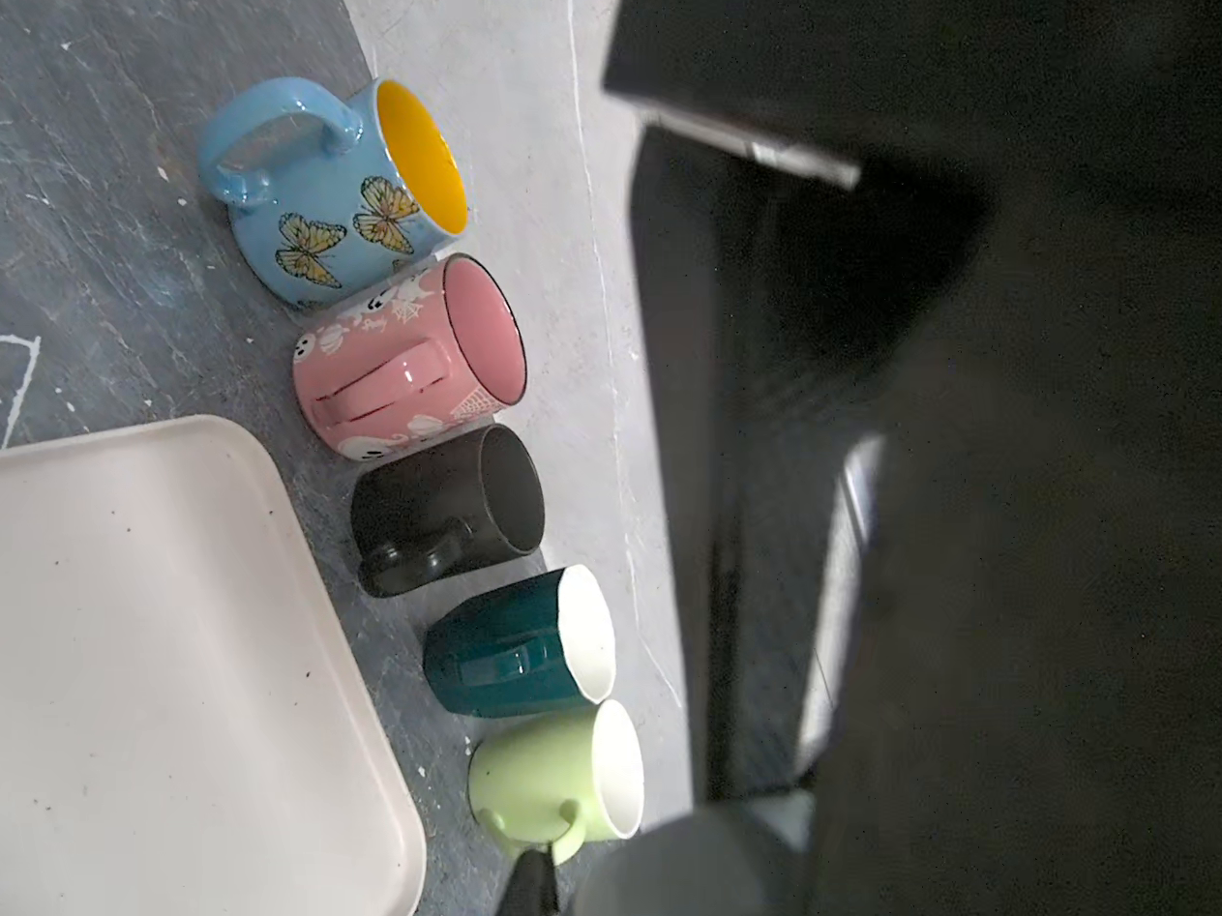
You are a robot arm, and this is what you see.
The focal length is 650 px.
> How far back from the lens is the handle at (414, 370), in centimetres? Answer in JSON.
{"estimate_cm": 33.1}
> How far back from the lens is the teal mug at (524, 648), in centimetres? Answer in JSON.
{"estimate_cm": 38.9}
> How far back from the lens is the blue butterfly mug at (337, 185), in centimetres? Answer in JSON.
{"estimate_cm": 34.5}
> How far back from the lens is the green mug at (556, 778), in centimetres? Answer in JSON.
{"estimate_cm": 41.1}
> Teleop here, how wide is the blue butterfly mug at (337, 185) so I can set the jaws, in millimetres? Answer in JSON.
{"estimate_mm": 131}
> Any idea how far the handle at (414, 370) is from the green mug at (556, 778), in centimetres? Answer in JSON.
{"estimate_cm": 24.8}
